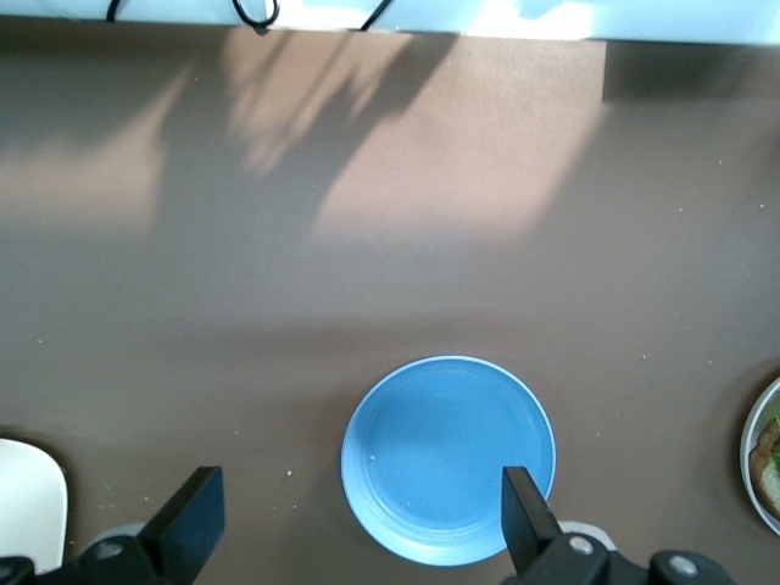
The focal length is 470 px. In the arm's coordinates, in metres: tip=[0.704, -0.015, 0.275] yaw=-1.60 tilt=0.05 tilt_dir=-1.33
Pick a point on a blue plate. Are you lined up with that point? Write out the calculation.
Blue plate: at (436, 429)
Where the gripper would land: (368, 341)
Error right in the image: about 0.063 m
Error up in the image: about -0.085 m
Image right, in the arm's axes = (cos(yaw), sin(yaw)) = (cos(-1.60), sin(-1.60)) = (-0.029, -1.000)
Image up, in the arm's axes = (-sin(yaw), cos(yaw)) = (1.000, -0.029)
Move = error right * image right + error up * image up = 0.063 * (-0.029, -1.000) + (-0.085) * (1.000, -0.029) = (-0.087, -0.061) m
Target = tip + move = (0.704, -0.015) + (-0.087, -0.061) = (0.617, -0.076) m
Length of the move = sqrt((-0.087)^2 + (-0.061)^2) = 0.106 m
Lined up (within 0.02 m)? 0.106 >= 0.02, so no
